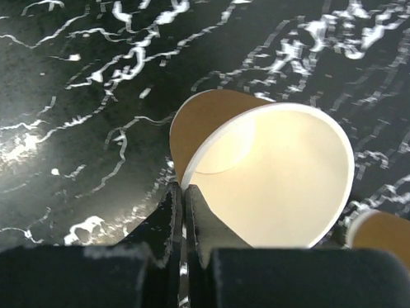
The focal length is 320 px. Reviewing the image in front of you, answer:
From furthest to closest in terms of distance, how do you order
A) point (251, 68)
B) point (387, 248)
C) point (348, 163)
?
point (387, 248) → point (251, 68) → point (348, 163)

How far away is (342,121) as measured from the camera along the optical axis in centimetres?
35.2

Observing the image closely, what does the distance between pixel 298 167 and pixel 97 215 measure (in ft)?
0.581

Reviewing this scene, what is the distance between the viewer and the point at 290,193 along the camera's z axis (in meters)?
0.191

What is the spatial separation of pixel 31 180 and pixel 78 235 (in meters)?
0.063

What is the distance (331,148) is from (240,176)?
0.068 metres

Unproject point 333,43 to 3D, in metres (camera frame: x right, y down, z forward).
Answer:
(0.124, -0.107, 0.318)

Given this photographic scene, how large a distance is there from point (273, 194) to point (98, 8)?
0.592ft

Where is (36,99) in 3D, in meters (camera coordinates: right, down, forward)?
(-0.125, -0.040, 0.232)

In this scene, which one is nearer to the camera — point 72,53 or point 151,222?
point 151,222

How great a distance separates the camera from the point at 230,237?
0.286 ft

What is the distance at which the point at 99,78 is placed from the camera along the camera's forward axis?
24.5 centimetres

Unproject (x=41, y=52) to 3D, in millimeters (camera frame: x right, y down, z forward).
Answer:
(-118, -73, 224)

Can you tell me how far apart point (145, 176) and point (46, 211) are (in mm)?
86

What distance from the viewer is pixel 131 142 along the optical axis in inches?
10.59

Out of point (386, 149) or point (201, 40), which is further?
point (386, 149)

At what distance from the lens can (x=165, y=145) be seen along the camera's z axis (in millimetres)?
281

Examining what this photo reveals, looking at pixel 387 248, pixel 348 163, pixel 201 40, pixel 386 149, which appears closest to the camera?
pixel 348 163

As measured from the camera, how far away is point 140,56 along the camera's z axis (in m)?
0.252

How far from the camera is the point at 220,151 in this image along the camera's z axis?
0.217 meters

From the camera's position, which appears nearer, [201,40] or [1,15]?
[1,15]

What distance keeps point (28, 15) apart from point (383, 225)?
1.279 ft

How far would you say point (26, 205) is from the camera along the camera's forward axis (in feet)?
0.823
